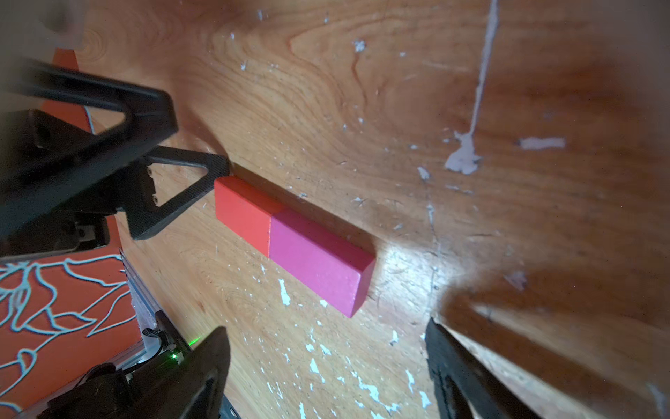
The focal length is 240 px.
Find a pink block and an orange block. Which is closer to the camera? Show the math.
Pink block: pixel (333, 266), depth ~ 11.4 cm
Orange block: pixel (245, 208), depth ~ 14.9 cm
Compare the depths: 11.4 < 14.9
Closer: pink block
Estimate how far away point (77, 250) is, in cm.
14.6
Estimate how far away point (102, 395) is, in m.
0.31
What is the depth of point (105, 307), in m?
0.56
